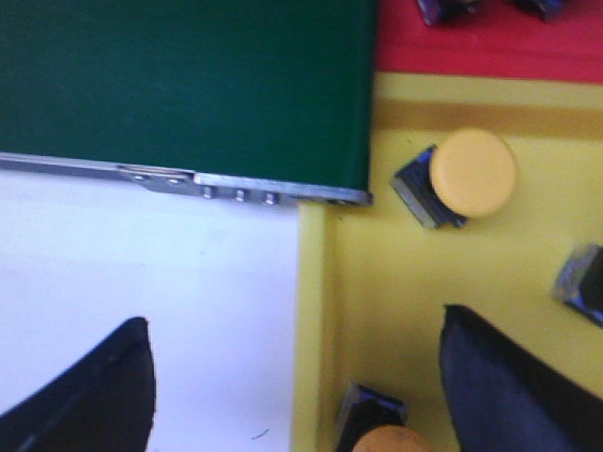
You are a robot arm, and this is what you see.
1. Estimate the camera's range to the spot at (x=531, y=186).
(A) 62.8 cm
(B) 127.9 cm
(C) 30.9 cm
C
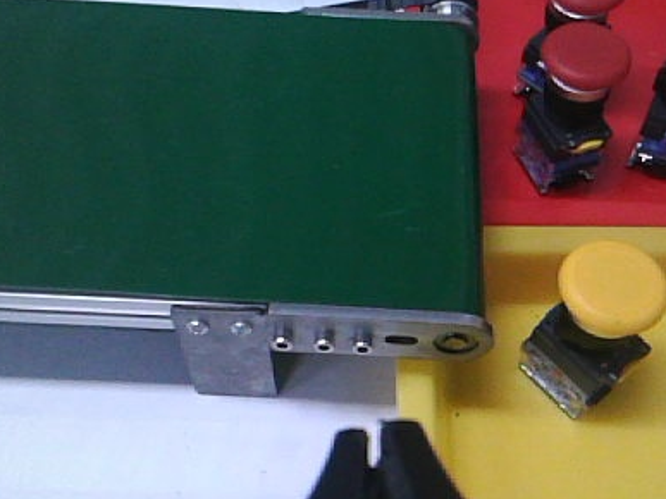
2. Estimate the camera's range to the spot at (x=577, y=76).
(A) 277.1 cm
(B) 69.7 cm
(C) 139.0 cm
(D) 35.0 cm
D
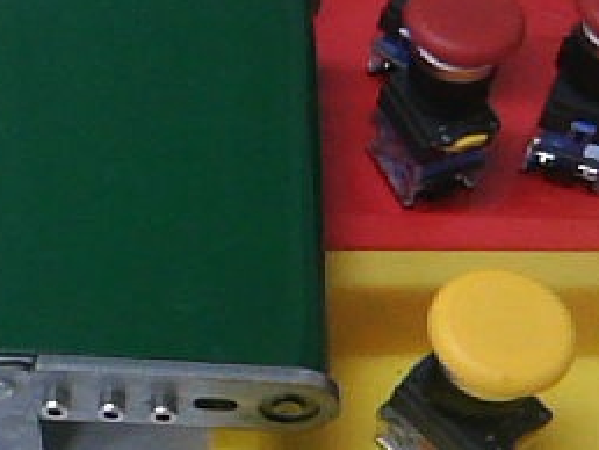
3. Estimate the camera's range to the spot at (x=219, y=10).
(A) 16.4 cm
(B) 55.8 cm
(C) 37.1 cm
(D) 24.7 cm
C
